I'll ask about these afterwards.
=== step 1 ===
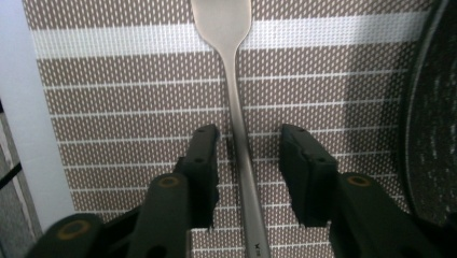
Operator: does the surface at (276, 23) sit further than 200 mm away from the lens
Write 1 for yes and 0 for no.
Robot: 0
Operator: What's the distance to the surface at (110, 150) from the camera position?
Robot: about 112 mm
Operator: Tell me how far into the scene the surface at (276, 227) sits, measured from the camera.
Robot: about 128 mm
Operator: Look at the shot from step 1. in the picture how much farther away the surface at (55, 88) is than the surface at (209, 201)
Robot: about 31 mm
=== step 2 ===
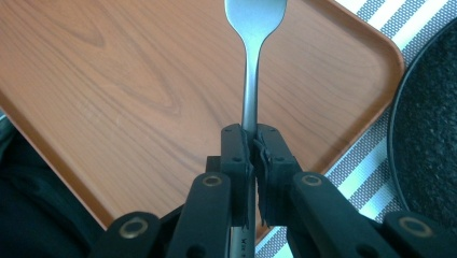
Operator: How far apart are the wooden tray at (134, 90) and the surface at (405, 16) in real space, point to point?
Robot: about 234 mm
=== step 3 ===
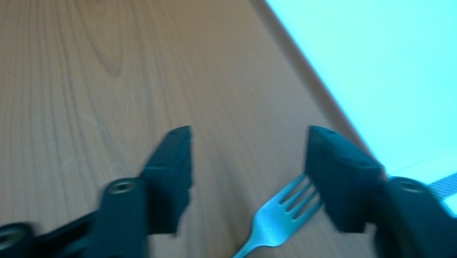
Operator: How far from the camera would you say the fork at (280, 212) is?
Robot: about 149 mm
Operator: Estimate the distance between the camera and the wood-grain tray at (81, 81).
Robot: about 190 mm
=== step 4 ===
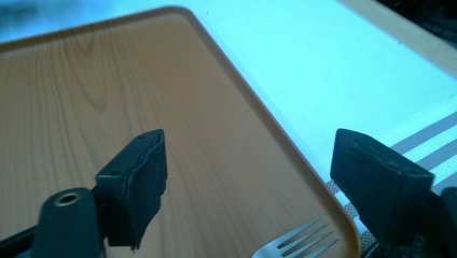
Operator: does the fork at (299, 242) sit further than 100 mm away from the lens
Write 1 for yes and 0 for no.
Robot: 1
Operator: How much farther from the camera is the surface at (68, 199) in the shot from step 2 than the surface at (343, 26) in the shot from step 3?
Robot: 52 mm
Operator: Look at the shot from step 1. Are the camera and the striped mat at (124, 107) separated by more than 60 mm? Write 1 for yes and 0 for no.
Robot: 1
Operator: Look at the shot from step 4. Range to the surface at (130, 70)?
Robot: about 278 mm
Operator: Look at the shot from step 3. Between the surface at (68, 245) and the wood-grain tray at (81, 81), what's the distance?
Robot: about 165 mm
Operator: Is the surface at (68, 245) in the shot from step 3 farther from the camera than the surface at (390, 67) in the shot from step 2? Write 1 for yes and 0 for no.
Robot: 0
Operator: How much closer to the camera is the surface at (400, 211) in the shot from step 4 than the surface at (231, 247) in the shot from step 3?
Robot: 75 mm
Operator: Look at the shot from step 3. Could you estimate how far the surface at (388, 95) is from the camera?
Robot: about 194 mm
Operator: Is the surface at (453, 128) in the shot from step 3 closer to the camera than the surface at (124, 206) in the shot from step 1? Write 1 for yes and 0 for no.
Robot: 0
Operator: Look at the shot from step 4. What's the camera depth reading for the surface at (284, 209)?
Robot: about 189 mm
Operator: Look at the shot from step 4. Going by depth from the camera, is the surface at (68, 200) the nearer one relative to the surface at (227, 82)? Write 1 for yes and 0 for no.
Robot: 1
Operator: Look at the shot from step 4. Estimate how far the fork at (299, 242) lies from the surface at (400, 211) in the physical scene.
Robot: about 126 mm
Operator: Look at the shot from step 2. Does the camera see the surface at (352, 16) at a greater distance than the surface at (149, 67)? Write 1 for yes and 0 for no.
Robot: 0
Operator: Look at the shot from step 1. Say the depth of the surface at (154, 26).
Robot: about 95 mm
